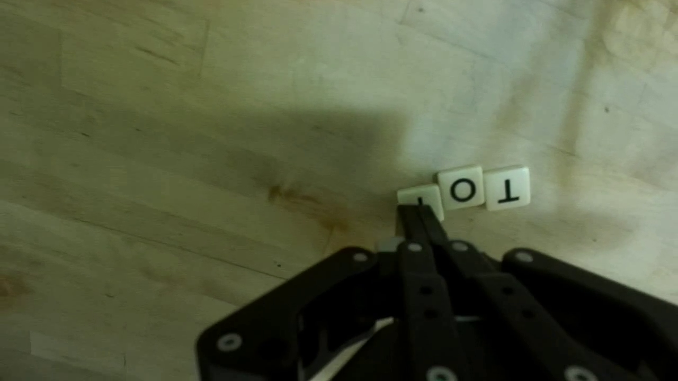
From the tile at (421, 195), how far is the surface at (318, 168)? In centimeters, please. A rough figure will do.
Just about 5 cm.

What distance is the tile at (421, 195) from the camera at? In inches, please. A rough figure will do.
Depth: 7 in.

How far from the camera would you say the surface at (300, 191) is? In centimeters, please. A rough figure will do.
Roughly 18 cm from the viewpoint.

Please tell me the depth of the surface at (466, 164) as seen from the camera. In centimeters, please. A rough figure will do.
It's roughly 17 cm from the lens.

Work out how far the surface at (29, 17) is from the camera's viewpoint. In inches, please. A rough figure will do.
Its depth is about 6 in.

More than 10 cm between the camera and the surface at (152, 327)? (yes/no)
Yes.

